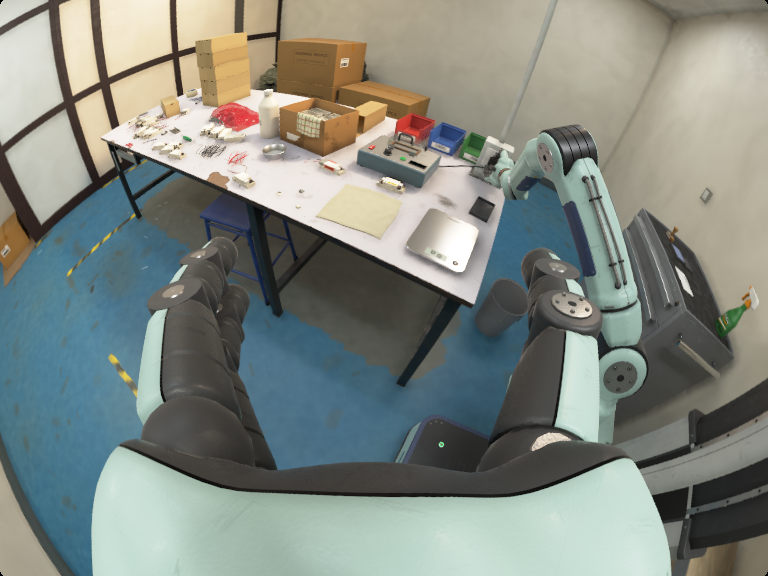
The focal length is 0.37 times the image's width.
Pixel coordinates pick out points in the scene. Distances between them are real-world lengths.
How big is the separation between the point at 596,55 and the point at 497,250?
96.69 inches

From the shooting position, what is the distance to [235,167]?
0.895m

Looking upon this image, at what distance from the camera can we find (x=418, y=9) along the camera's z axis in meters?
2.095

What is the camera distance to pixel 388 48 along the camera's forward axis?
2.586m

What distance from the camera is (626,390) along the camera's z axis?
360mm

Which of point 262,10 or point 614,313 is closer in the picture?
point 614,313

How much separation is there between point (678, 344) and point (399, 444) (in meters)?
1.158

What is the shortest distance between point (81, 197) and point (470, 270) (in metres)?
3.552

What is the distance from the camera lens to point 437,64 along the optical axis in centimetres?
253.3

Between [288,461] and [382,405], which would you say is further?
[382,405]

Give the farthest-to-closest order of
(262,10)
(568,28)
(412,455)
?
1. (262,10)
2. (568,28)
3. (412,455)

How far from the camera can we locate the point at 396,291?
163.4cm

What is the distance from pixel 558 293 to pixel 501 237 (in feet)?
7.361

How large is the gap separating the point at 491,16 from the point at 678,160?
2.262 meters

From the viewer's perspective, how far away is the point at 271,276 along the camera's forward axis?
1.173 metres

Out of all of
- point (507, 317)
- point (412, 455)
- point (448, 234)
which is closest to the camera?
point (448, 234)

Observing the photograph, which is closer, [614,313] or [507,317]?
[614,313]

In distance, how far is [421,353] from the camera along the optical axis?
1008 mm

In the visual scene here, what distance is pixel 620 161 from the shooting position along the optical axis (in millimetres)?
2040

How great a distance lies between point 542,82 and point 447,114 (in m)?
1.205

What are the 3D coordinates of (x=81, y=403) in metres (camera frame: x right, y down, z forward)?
(-1.630, 0.622, 0.834)

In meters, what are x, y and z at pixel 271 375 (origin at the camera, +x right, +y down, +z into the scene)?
(-0.521, 0.405, 1.222)

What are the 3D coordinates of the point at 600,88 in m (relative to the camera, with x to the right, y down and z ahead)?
(2.239, -2.063, 1.859)
